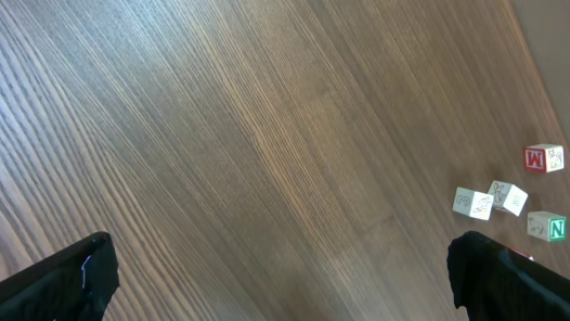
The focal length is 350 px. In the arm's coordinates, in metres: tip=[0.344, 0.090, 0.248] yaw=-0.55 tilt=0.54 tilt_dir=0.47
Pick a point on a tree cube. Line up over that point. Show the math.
Tree cube: at (473, 203)
Where the gripper would land: (209, 158)
Offset right in the picture ≈ 0.298 m
Offset up in the picture ≈ -0.055 m
Picture right, in the arm's axes = (cos(yaw), sin(yaw)) = (cos(-0.55), sin(-0.55)) = (0.853, -0.523)
Picture up, in the arm's axes = (-sin(yaw), cos(yaw)) = (0.523, 0.853)
Move = offset right × picture right + offset up × picture up = 0.298 × (0.853, -0.523) + (-0.055) × (0.523, 0.853) = (0.225, -0.203) m
Goal = tip + move = (0.344, 0.090) + (0.225, -0.203) = (0.569, -0.113) m
Distance to move = √(0.225² + (-0.203)²) = 0.303 m
Lined up before moving (within 0.02 m)? 0.303 ≥ 0.02, so no
